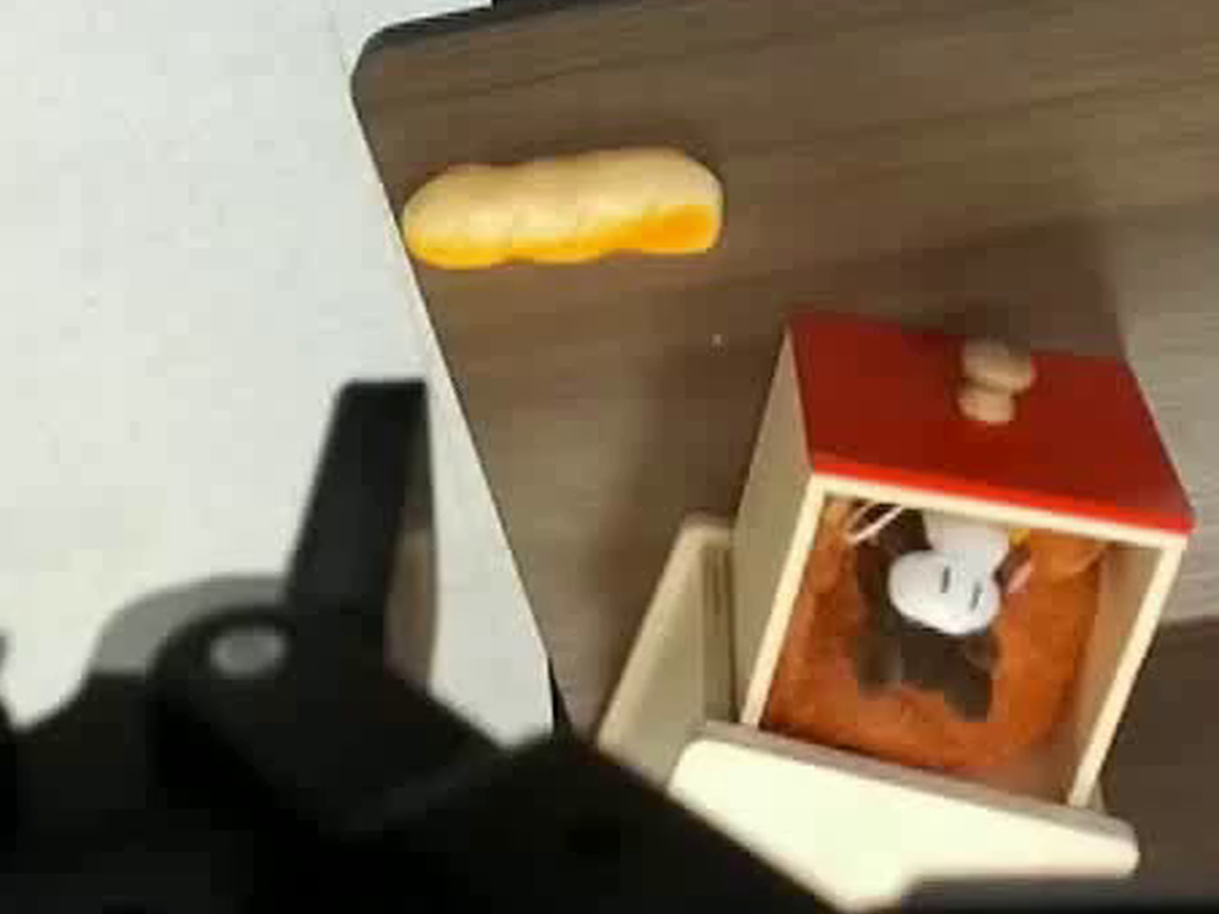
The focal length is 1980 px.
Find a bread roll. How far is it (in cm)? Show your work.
Position in the image: (559, 214)
Endpoints: (397, 221), (725, 197)
Span in the image = sqrt((725 - 397)^2 + (221 - 197)^2) = 329 px
Actual span ≈ 10.6 cm
Depth = focal length * actual span / span in the image = 1980 * 10.6 / 329 = 63.8 cm
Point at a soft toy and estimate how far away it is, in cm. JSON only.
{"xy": [947, 589], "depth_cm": 62.3}
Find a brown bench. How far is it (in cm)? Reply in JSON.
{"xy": [964, 95], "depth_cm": 61.6}
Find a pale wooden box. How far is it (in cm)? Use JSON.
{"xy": [899, 818], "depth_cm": 62.4}
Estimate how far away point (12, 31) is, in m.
1.45
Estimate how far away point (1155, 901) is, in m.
0.10
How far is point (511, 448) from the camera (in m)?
0.69
